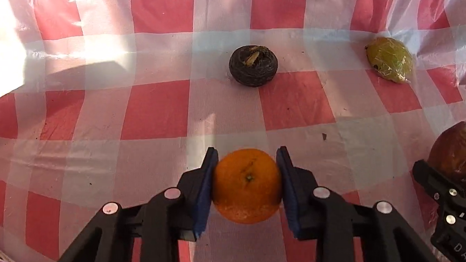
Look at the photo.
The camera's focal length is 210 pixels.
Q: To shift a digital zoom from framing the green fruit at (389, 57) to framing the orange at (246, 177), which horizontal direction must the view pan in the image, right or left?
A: left
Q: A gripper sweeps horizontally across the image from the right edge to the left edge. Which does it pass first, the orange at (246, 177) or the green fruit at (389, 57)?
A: the green fruit
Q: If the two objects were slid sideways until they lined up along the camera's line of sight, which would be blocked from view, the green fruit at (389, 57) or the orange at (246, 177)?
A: the green fruit
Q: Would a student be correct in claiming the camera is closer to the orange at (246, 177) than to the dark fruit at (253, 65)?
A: yes
